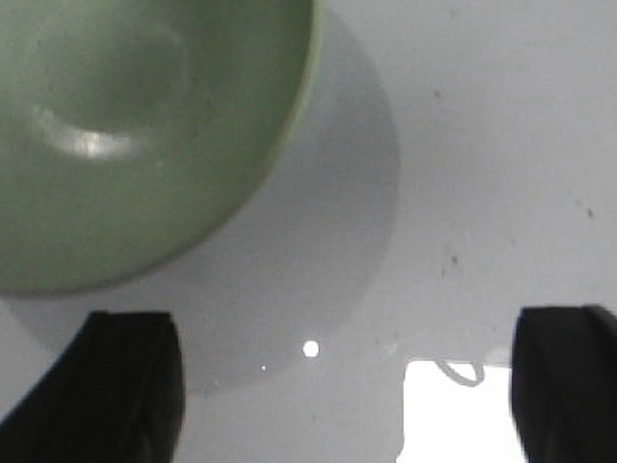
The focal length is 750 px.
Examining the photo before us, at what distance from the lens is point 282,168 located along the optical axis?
0.238m

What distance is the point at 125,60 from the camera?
238mm

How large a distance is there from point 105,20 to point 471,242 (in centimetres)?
13.6

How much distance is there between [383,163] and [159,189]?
7.0cm

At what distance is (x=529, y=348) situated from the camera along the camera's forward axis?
0.354 feet

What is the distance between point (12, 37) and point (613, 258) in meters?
0.202

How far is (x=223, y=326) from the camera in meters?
0.241

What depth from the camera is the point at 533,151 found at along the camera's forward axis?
9.19 inches

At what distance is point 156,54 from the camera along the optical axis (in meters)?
0.237

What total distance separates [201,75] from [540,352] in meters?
0.162

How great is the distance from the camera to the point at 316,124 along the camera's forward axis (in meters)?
0.236

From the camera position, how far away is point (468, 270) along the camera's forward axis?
23.6cm

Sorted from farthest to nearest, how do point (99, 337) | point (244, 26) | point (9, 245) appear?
point (244, 26), point (9, 245), point (99, 337)

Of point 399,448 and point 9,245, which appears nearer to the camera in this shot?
point 9,245

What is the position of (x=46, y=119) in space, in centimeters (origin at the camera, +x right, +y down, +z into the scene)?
(-8.3, -3.6, 24.0)

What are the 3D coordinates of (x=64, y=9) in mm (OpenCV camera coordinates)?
(-78, -71, 238)

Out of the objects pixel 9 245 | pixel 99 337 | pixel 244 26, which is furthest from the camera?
pixel 244 26

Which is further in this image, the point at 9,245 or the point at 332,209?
the point at 332,209

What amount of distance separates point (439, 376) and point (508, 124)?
82 mm

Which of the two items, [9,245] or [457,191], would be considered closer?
[9,245]

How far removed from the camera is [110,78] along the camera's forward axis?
238 mm

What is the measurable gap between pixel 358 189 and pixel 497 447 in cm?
9.0

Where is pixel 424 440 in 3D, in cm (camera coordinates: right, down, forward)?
(3.6, 6.4, 23.9)
